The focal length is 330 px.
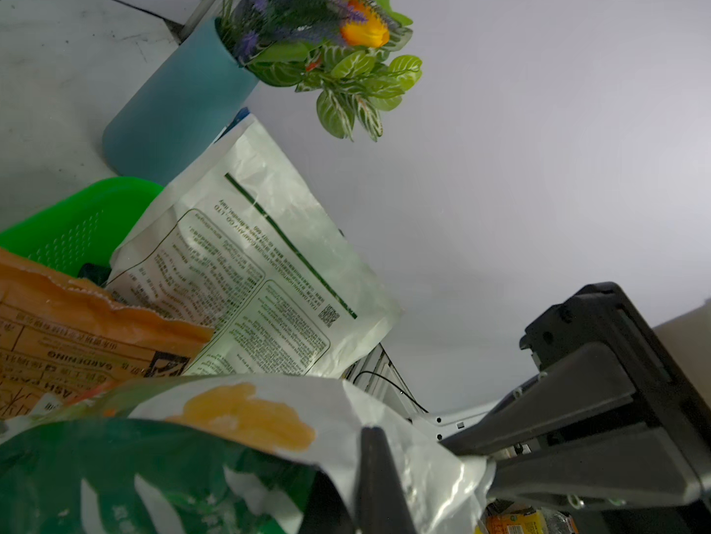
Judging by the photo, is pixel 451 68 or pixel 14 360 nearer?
pixel 14 360

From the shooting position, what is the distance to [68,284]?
0.658ft

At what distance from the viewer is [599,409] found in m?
0.120

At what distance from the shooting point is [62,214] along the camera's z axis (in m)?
0.266

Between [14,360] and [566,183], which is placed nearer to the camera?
[14,360]

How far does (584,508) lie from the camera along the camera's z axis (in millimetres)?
132

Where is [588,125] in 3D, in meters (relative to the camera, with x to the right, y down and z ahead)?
(0.383, -0.218, 0.527)

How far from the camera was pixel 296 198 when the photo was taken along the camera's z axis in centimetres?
25.0

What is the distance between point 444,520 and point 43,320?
22.4 cm

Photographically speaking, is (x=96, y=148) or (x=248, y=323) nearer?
(x=248, y=323)

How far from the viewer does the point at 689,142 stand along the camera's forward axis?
1.637ft

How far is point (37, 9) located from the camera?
42.9 centimetres

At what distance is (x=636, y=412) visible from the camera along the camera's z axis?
0.120 metres

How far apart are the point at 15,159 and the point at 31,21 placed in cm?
20.8

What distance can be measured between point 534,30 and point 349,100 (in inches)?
14.25

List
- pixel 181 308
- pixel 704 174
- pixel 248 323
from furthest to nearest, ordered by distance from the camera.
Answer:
1. pixel 704 174
2. pixel 248 323
3. pixel 181 308

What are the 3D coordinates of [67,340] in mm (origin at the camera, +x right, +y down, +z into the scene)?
(-166, 39, 195)

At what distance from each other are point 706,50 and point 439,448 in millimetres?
684

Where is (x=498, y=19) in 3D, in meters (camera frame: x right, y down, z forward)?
(0.228, -0.369, 0.511)

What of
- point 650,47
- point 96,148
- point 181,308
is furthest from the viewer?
point 650,47

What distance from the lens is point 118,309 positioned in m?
0.212

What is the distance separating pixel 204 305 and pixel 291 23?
0.242 meters

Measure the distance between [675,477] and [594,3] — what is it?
2.014ft
